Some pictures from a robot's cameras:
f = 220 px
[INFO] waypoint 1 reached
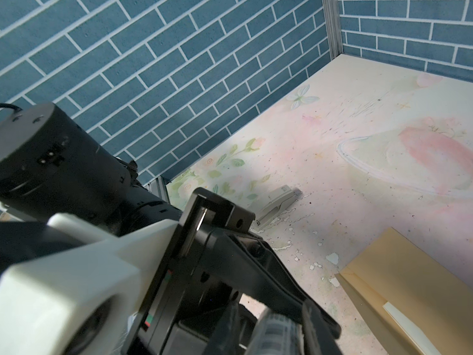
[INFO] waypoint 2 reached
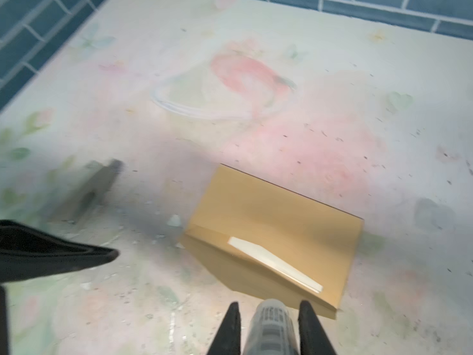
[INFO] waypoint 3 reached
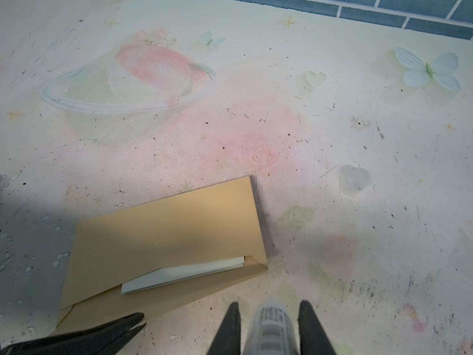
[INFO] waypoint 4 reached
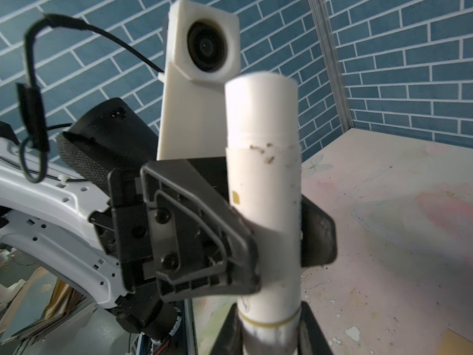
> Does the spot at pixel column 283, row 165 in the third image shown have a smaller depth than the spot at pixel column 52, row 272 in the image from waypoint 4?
Yes
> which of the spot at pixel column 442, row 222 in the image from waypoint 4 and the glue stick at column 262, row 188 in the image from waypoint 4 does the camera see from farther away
spot at pixel column 442, row 222 in the image from waypoint 4
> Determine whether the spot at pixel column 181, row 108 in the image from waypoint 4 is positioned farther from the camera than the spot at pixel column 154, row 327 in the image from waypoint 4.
No
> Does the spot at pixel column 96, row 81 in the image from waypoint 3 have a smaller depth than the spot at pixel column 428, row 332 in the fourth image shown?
No
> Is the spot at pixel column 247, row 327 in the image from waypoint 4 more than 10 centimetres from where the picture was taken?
No
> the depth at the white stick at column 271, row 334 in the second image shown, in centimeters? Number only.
7.1
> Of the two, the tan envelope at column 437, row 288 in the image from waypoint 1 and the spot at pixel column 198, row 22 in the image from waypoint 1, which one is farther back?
spot at pixel column 198, row 22 in the image from waypoint 1
